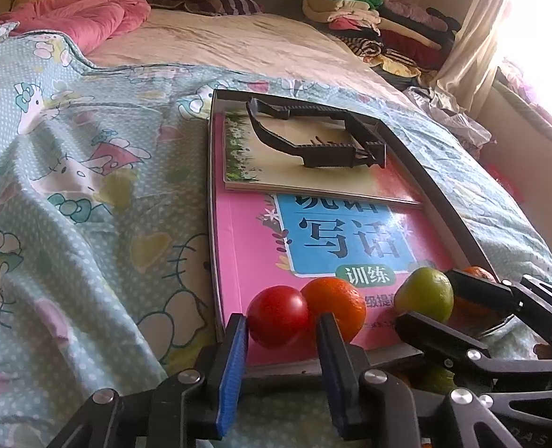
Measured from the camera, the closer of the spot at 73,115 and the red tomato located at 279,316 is the red tomato located at 279,316.
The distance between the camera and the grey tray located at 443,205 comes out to twenty-six centimetres.
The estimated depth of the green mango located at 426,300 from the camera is sixteen centimetres.
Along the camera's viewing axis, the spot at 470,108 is one hundred forty-two centimetres out.
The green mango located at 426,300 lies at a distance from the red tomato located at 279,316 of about ten centimetres.
